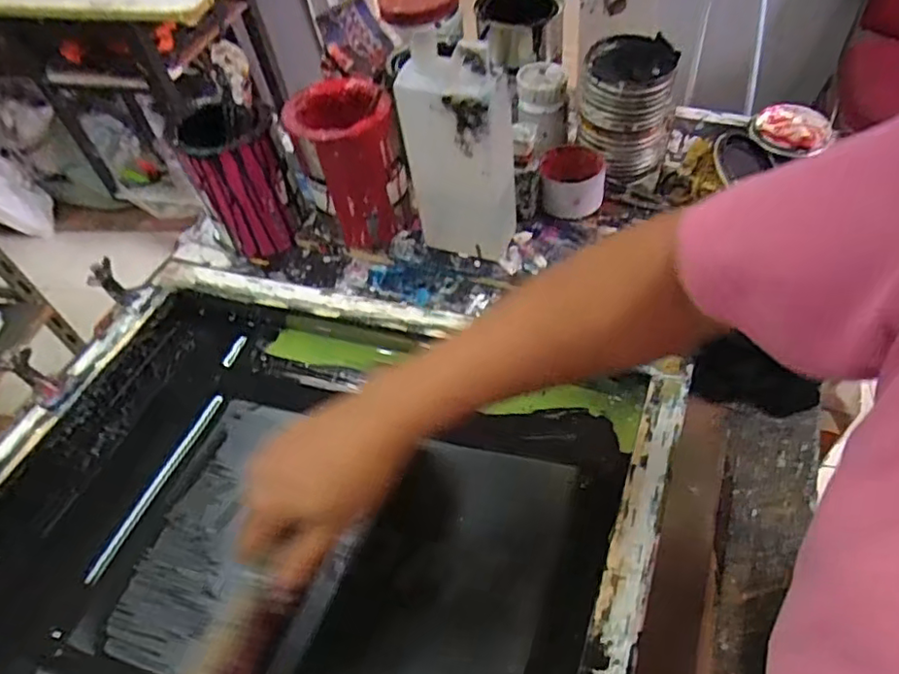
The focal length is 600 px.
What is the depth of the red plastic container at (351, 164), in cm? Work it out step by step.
Endpoints: (309, 85), (387, 248)
True size ≈ 19.9 cm
Size in pixels = √((387 - 309)² + (248 - 85)²) = 181 px
Depth = focal length × true size / size in pixels = 600 × 19.9 / 181 = 66.0 cm
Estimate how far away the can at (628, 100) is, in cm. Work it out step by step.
Endpoints: (633, 33), (614, 183)
True size ≈ 17.9 cm
Size in pixels = √((633 - 614)² + (183 - 33)²) = 151 px
Depth = focal length × true size / size in pixels = 600 × 17.9 / 151 = 71.1 cm
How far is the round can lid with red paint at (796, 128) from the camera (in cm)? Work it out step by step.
Endpoints: (749, 123), (832, 139)
True size ≈ 11.3 cm
Size in pixels = √((832 - 749)² + (139 - 123)²) = 85 px
Depth = focal length × true size / size in pixels = 600 × 11.3 / 85 = 79.8 cm
